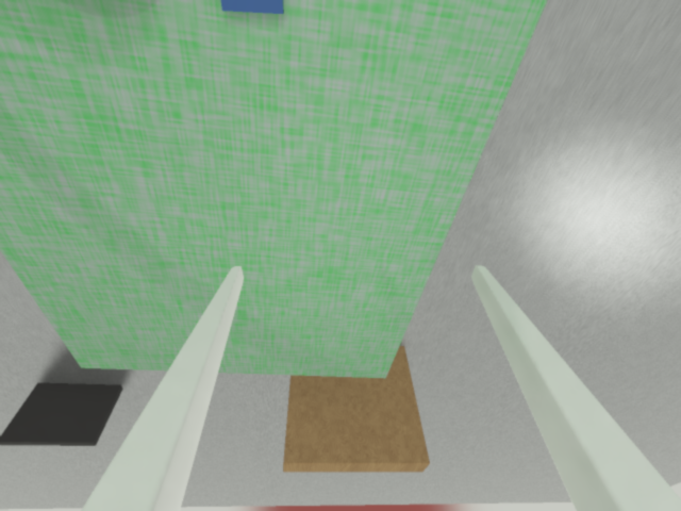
Q1. Please determine whether the point at (130, 192) is closer to the camera than the point at (641, 375). True or false?
A1. true

Q2. How far away from the viewer does the point at (449, 296) sit in m? Just the number.
A2. 1.5

Q3. At what distance from the camera does the point at (658, 315) appear in m? Just the number.
A3. 1.6

